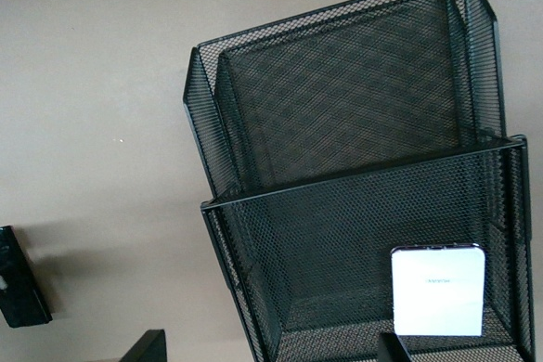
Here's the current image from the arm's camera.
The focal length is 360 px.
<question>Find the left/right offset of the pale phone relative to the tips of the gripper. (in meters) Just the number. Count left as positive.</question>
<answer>-0.13</answer>
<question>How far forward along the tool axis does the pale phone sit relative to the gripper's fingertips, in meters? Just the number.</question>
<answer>0.13</answer>
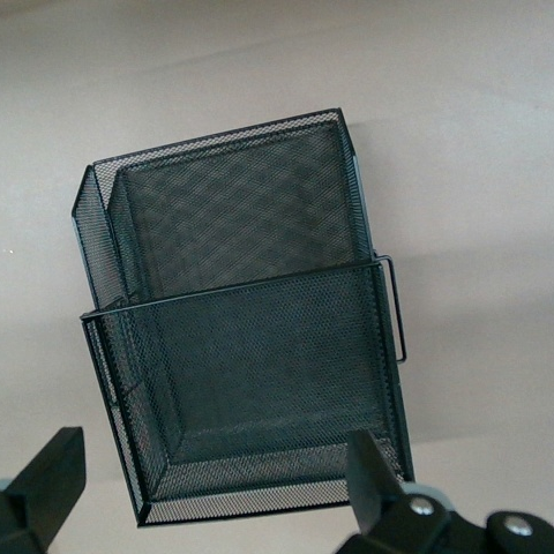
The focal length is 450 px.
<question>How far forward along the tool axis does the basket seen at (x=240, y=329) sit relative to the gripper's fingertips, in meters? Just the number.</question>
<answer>0.35</answer>
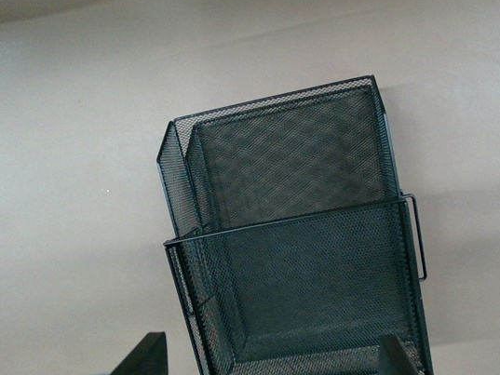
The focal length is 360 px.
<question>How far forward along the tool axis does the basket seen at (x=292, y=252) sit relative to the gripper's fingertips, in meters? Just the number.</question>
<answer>0.35</answer>
